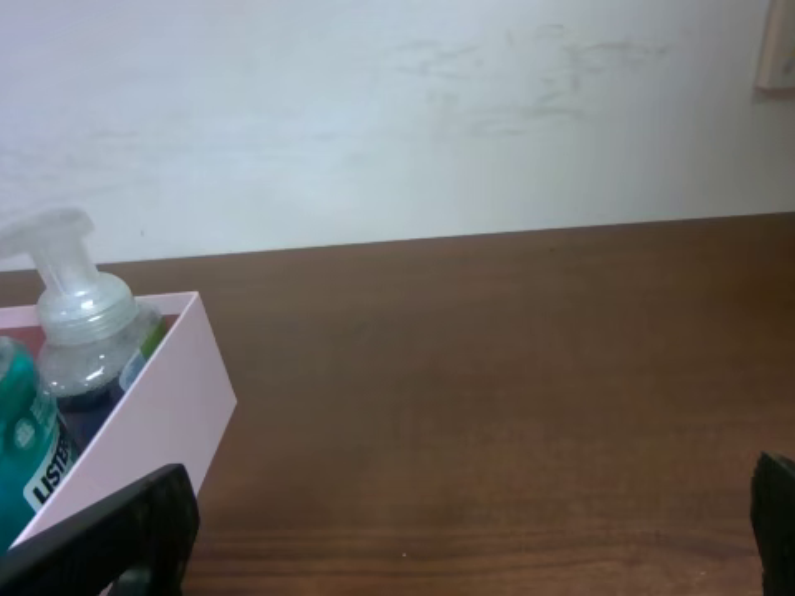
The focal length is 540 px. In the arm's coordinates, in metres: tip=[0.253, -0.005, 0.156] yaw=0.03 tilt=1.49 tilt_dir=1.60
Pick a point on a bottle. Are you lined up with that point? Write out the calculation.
Bottle: at (2, 456)
Spot straight below the gripper: below the picture
Gap right in the picture ≈ -0.183 m
Gap up in the picture ≈ 0.086 m
Picture right, in the arm's axes = (cos(yaw), sin(yaw)) = (cos(0.03), sin(0.03)) = (1.000, 0.030)
Picture up, in the arm's axes = (-sin(yaw), cos(yaw)) = (-0.030, 1.000)
Move = gap right * picture right + gap up * picture up = -0.183 * (1.000, 0.030) + 0.086 * (-0.030, 1.000) = (-0.186, 0.081) m
Target = tip + move = (0.253, -0.005) + (-0.186, 0.081) = (0.067, 0.076) m
Length of the move = sqrt((-0.186)^2 + 0.081^2) = 0.203 m
Lined up (within 0.02 m)? 0.203 >= 0.02, so no
